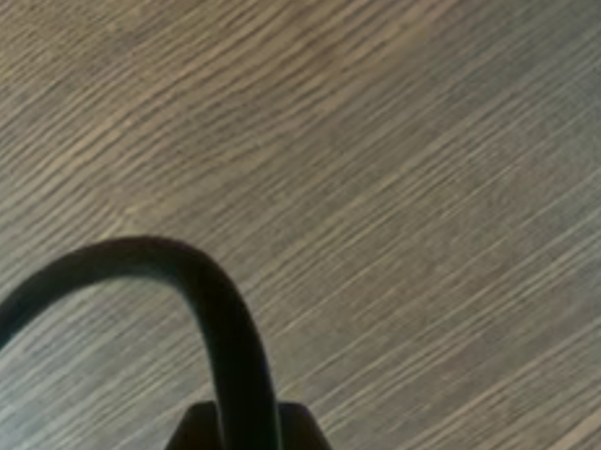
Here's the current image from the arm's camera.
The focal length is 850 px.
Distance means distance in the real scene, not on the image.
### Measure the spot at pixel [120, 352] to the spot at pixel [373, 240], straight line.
The vector from the spot at pixel [120, 352] to the spot at pixel [373, 240] has a length of 8.1 centimeters.

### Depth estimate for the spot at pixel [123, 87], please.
The spot at pixel [123, 87] appears at a camera distance of 23.9 centimeters.

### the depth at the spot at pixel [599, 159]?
The estimated depth of the spot at pixel [599, 159] from the camera is 24.9 centimeters.

